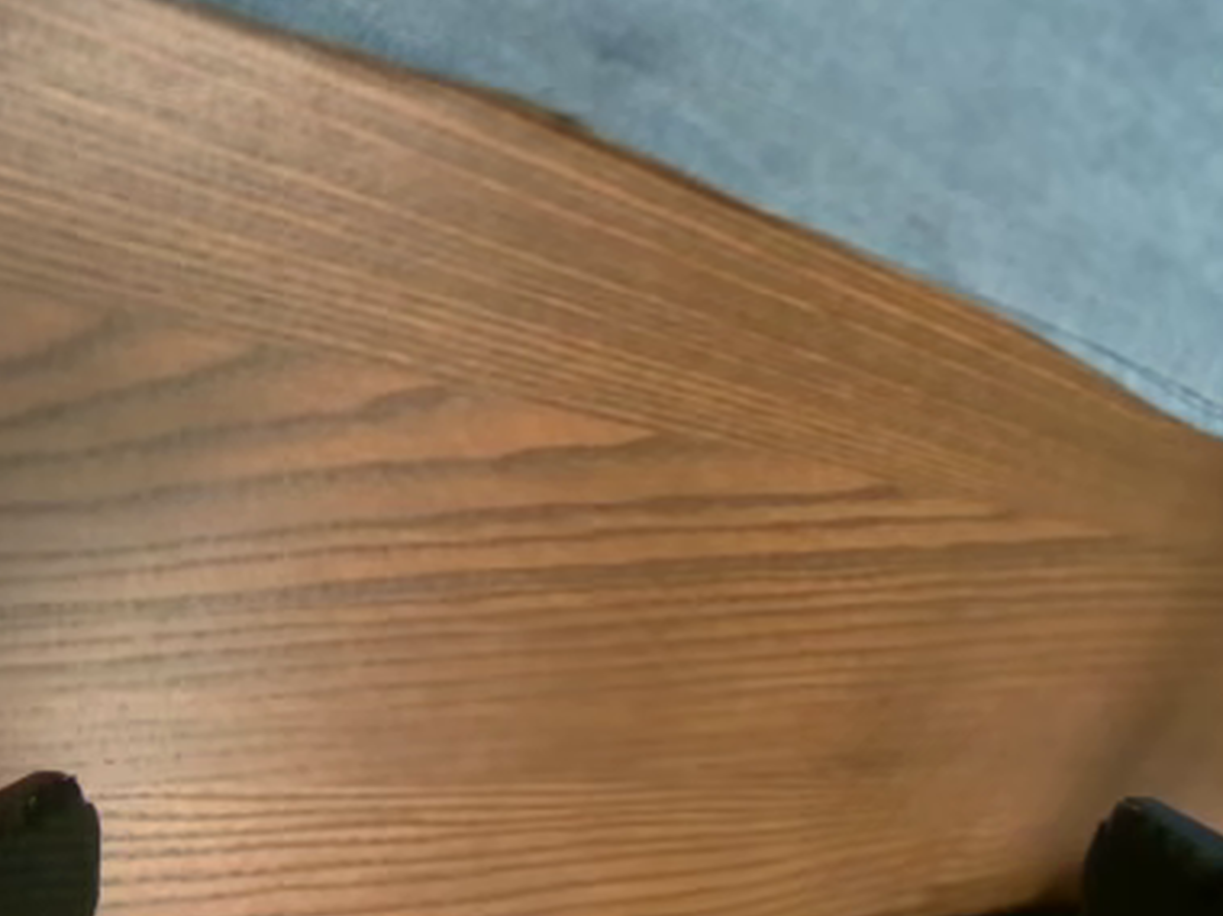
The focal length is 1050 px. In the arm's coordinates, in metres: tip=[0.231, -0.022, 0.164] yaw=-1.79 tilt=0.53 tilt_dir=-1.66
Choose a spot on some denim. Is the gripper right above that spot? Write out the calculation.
Denim: pixel (1063, 85)
Spot straight below the gripper: (202, 350)
Gap right in the image ≈ 0.276 m
Gap up in the image ≈ 0.054 m
Image right, in the arm's axes = (cos(yaw), sin(yaw)) = (cos(-1.79), sin(-1.79)) = (-0.217, -0.976)
Image up, in the arm's axes = (-sin(yaw), cos(yaw)) = (0.976, -0.217)
Move = gap right × image right + gap up × image up = 0.276 × (-0.217, -0.976) + 0.054 × (0.976, -0.217) = (-0.007, -0.281) m
Goal = tip + move = (0.231, -0.022) + (-0.007, -0.281) = (0.224, -0.303) m
Distance to move = √((-0.007)² + (-0.281)²) = 0.281 m
Lined up (within 0.02 m)? 0.281 ≥ 0.02, so no
